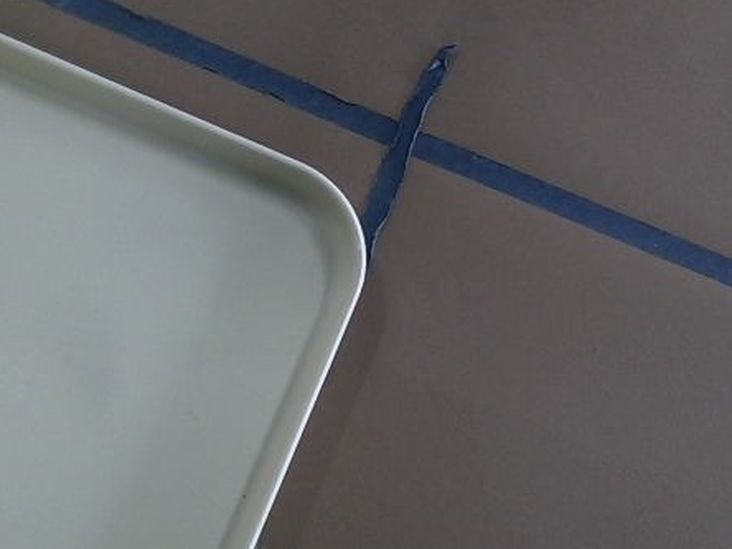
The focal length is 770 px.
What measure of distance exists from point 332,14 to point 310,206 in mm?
73

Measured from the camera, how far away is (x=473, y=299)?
27.1cm

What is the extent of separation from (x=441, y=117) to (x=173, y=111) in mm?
93

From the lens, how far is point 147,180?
0.869 ft

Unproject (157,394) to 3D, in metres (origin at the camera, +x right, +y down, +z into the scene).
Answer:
(-0.068, 0.039, 0.254)

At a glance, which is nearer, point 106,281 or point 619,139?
point 106,281

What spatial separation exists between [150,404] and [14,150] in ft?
0.31

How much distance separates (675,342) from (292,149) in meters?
0.15

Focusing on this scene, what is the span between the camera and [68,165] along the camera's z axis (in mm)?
264

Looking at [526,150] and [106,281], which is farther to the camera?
[526,150]

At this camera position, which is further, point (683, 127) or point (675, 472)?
point (683, 127)

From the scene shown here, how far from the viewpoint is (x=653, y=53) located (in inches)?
11.48

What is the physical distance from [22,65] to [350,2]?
11.3 centimetres

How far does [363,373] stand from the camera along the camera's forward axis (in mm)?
263

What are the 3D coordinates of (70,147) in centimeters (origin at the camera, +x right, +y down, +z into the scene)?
(-9.8, -4.2, 26.5)

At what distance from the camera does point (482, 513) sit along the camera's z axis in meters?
0.26

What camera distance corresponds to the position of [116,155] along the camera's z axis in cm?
26.5

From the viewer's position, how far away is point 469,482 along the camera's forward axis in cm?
26.1

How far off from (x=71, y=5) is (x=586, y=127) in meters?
0.19

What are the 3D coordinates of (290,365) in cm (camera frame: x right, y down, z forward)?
(-2.5, 3.1, 25.8)

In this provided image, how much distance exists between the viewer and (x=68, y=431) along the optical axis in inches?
9.86
